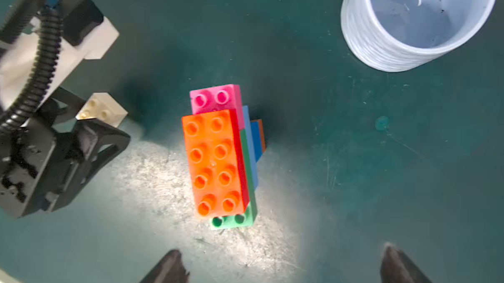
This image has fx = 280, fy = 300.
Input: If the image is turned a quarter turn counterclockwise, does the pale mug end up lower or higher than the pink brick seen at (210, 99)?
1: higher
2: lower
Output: 1
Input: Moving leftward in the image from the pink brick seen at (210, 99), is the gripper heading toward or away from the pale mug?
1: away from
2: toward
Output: 1
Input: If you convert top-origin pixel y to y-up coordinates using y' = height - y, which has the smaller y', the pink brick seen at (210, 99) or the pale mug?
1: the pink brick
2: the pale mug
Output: 1
